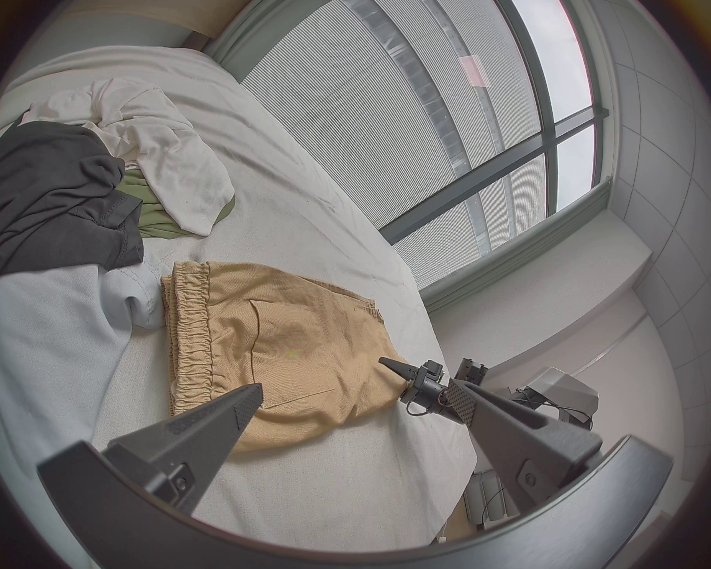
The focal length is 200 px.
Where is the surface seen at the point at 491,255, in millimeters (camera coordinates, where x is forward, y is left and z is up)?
(1606, -1245, 263)

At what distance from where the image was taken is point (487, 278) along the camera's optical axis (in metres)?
1.757

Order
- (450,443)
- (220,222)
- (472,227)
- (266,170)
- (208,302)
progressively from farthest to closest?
(472,227), (450,443), (266,170), (220,222), (208,302)

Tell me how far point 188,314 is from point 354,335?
29.8cm

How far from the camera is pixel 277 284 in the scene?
0.249 metres

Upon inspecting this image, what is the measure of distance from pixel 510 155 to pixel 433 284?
1.264 metres

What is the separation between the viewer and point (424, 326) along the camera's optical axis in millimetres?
1029

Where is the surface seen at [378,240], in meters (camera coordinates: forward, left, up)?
(1.120, -0.133, 0.252)

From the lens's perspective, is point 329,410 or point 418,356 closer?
point 329,410

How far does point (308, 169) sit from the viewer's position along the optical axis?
714mm

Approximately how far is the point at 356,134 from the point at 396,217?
650 mm

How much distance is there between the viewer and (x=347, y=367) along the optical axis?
311mm

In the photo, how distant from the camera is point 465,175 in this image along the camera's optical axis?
4.031 ft

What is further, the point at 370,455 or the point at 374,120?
the point at 374,120

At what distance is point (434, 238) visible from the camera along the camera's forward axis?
1.504 m

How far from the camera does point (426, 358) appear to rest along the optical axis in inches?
30.70

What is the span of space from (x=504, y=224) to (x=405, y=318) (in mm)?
1467

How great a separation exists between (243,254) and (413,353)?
617 millimetres

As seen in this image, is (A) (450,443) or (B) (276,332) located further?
(A) (450,443)

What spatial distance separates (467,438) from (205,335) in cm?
114.3

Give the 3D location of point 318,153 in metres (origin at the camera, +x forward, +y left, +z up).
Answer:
(0.996, 0.205, 0.749)

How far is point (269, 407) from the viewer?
0.520 feet

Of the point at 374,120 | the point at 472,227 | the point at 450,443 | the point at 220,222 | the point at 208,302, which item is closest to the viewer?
the point at 208,302
